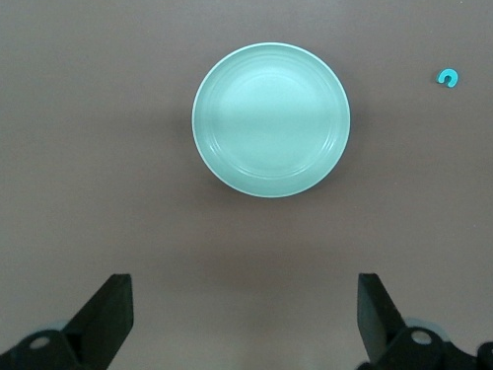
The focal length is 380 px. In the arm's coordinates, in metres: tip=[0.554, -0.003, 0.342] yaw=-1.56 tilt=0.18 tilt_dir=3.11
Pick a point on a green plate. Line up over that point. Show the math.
Green plate: at (272, 113)
Going straight down, the gripper lands at: (263, 114)
Offset right in the picture ~ 0.011 m
Offset up in the picture ~ 0.000 m
Picture right, in the arm's axes = (cos(yaw), sin(yaw)) = (cos(-1.56), sin(-1.56)) = (0.011, -1.000)
Picture up, in the arm's axes = (-sin(yaw), cos(yaw)) = (1.000, 0.011)
Move = offset right * picture right + offset up * picture up = 0.011 * (0.011, -1.000) + 0.000 * (1.000, 0.011) = (0.000, -0.011) m
Target = tip + move = (0.554, -0.003) + (0.000, -0.011) = (0.554, -0.014) m
Length of the move = sqrt(0.000**2 + (-0.011)**2) = 0.011 m
Lined up already (within 0.02 m)? 0.011 < 0.02, so yes
